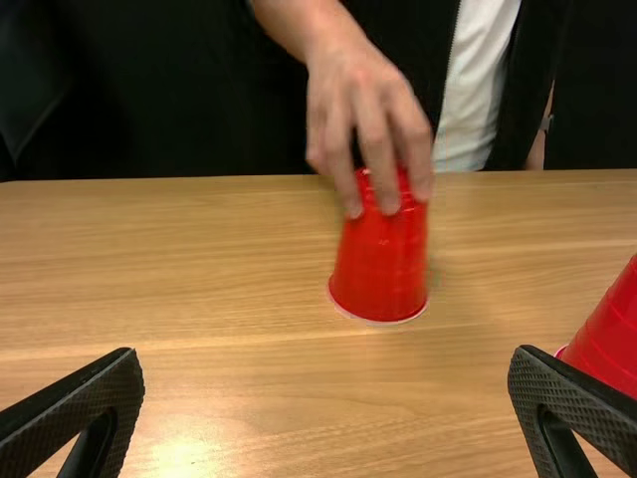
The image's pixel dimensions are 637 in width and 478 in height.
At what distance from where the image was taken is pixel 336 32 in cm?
33.2

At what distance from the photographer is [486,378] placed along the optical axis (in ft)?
0.93

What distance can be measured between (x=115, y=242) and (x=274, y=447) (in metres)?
0.30

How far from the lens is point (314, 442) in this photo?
23.8cm

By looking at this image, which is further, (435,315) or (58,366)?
(435,315)

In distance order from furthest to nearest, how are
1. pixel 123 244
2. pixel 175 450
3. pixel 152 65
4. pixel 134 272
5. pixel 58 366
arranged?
pixel 152 65 → pixel 123 244 → pixel 134 272 → pixel 58 366 → pixel 175 450

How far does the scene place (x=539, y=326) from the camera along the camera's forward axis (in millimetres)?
333

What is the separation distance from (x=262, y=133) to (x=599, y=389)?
0.59 meters

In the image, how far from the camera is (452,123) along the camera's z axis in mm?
617

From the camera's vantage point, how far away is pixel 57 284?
36.3 centimetres

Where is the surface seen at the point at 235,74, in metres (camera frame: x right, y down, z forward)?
(-0.125, -0.235, 0.559)

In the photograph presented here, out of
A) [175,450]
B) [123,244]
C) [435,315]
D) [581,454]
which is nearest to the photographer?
[581,454]

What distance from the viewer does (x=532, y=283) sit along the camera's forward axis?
387 millimetres

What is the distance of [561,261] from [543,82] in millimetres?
330

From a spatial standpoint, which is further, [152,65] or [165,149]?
[165,149]

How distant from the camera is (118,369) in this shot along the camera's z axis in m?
0.07

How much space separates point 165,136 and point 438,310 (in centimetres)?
47.8

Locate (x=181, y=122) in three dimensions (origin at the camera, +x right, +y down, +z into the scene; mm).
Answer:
(-213, -173, 588)

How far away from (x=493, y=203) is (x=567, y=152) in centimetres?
26.2

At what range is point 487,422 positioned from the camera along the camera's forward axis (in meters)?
0.25

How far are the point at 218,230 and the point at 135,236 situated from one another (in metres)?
0.09

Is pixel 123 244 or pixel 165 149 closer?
pixel 123 244

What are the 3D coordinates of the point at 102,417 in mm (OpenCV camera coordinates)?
(-38, 31, 67)
